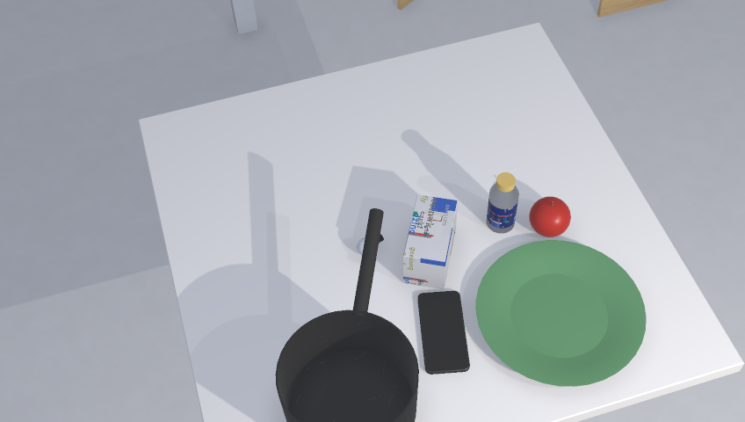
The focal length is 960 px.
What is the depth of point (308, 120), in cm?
176.5
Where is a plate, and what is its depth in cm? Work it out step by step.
Location: (560, 313)
Edges: (476, 313), (645, 313)
Apparent size = 645 - 476 = 169 px
Physical size ≈ 26.0 cm
Depth = focal length * physical size / apparent size = 960 * 26.0 / 169 = 147.7 cm
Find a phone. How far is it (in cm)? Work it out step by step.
Location: (443, 332)
Edges: (421, 334), (464, 330)
Apparent size = sqrt((464 - 421)^2 + (334 - 330)^2) = 43 px
Physical size ≈ 6.7 cm
Depth = focal length * physical size / apparent size = 960 * 6.7 / 43 = 149.6 cm
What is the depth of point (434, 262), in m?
1.482
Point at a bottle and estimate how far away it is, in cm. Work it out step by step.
Location: (502, 204)
Edges: (489, 201), (517, 204)
Apparent size = sqrt((517 - 489)^2 + (204 - 201)^2) = 28 px
Physical size ≈ 4.5 cm
Depth = focal length * physical size / apparent size = 960 * 4.5 / 28 = 154.3 cm
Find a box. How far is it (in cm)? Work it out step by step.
Location: (430, 242)
Edges: (421, 285), (438, 198)
Apparent size = sqrt((438 - 421)^2 + (285 - 198)^2) = 89 px
Physical size ≈ 14.3 cm
Depth = focal length * physical size / apparent size = 960 * 14.3 / 89 = 154.2 cm
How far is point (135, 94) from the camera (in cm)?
296.7
